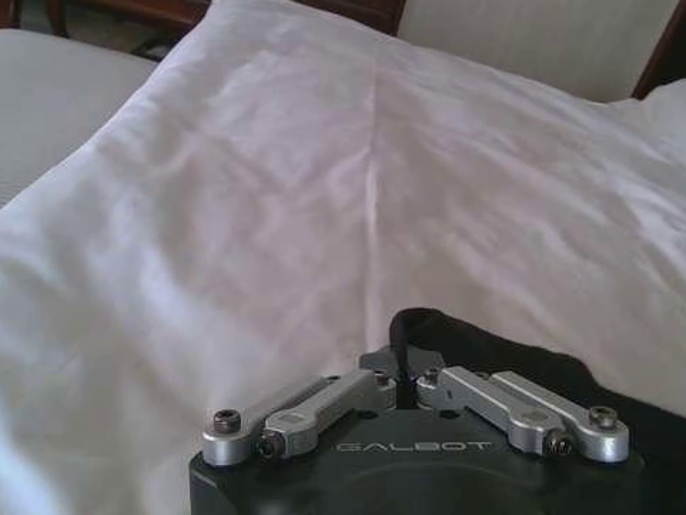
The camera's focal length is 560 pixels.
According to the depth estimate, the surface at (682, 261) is twenty-five inches from the camera.
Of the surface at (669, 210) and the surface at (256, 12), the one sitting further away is the surface at (256, 12).
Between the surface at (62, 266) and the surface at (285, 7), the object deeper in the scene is the surface at (285, 7).
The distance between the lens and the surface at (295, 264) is seventeen inches.
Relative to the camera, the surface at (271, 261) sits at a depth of seventeen inches.
